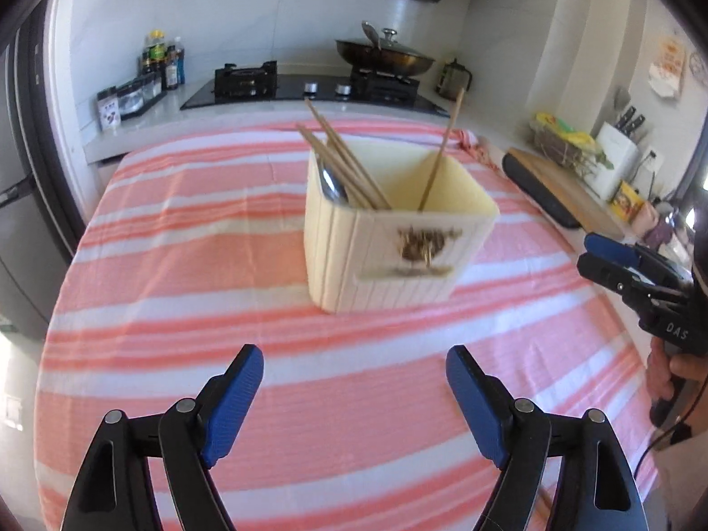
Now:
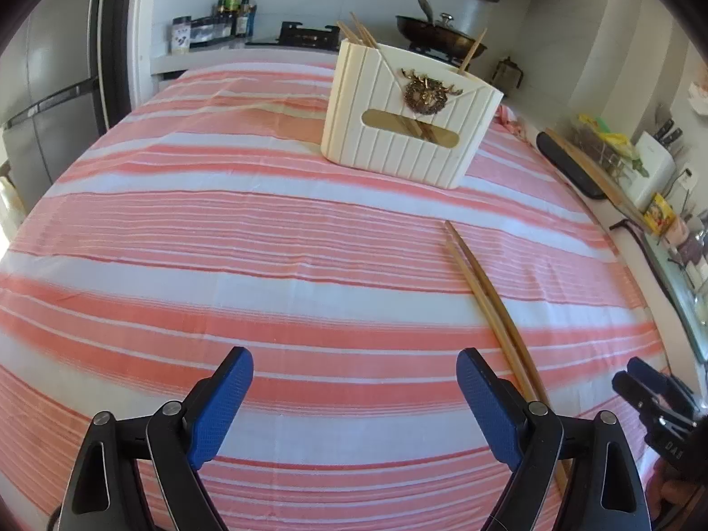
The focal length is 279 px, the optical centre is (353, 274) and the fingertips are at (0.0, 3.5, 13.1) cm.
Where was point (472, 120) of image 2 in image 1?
[470, 251]
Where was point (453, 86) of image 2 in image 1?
[453, 229]
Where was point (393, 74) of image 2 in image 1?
[388, 235]
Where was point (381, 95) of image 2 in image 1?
[376, 255]
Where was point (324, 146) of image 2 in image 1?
[314, 293]
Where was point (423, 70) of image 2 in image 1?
[421, 225]
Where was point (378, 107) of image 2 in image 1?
[373, 265]
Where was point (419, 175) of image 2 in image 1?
[415, 301]
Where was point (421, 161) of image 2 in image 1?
[417, 293]
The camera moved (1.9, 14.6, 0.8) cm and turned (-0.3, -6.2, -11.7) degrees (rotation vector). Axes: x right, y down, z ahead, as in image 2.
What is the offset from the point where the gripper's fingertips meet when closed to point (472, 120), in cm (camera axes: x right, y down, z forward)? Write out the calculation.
In image 1: (470, 251)
Lens distortion: too large to triangulate
Estimated depth ≈ 21.4 cm
Right of the camera ≈ 11.2 cm
Down from the camera ≈ -14.4 cm
From the fingertips = (right, down, depth) - fingertips = (11.2, -14.4, 21.4) - (0.0, 3.5, 13.1) = (11.2, -17.9, 8.3) cm
Between the fingers? no
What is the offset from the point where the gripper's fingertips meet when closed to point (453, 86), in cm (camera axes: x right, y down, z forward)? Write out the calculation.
In image 1: (453, 229)
Lens distortion: too large to triangulate
Estimated depth ≈ 18.8 cm
Right of the camera ≈ 8.7 cm
Down from the camera ≈ -16.2 cm
From the fingertips = (right, down, depth) - fingertips = (8.7, -16.2, 18.8) - (0.0, 3.5, 13.1) = (8.7, -19.7, 5.7) cm
Between the fingers? no
